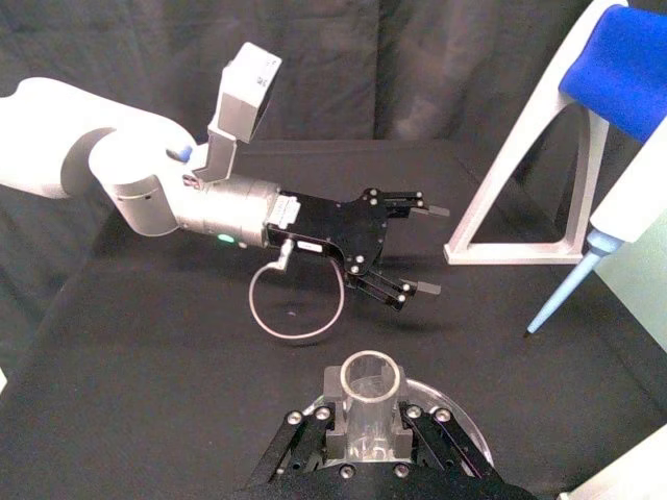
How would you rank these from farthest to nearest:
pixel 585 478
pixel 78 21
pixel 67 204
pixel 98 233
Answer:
1. pixel 67 204
2. pixel 78 21
3. pixel 98 233
4. pixel 585 478

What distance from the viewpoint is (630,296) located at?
782 millimetres

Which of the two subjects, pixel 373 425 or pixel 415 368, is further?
pixel 415 368

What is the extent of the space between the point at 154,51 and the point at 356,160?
1.203ft

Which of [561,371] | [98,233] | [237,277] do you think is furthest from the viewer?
[98,233]

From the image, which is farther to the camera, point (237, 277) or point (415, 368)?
point (237, 277)

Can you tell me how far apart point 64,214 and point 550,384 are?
86.7 cm

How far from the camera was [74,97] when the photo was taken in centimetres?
36.4

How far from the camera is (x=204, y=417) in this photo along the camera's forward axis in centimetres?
32.8

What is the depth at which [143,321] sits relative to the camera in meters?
0.403

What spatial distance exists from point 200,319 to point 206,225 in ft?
0.373

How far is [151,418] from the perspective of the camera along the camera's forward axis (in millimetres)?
326

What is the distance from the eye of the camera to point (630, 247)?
0.777 meters

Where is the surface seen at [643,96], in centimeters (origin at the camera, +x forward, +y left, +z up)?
(27.7, -21.1, 10.5)

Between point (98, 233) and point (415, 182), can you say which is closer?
point (98, 233)

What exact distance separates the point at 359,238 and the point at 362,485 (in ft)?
0.820

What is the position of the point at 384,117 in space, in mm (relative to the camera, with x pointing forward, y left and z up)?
(744, -93, 243)

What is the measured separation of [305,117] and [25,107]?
451mm

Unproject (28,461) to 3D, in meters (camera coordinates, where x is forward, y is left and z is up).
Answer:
(0.298, 0.223, -0.155)

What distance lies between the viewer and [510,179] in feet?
2.131

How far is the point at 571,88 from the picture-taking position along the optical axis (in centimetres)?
34.3

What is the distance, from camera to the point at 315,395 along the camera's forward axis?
34.7 centimetres

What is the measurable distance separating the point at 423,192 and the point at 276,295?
0.298 meters
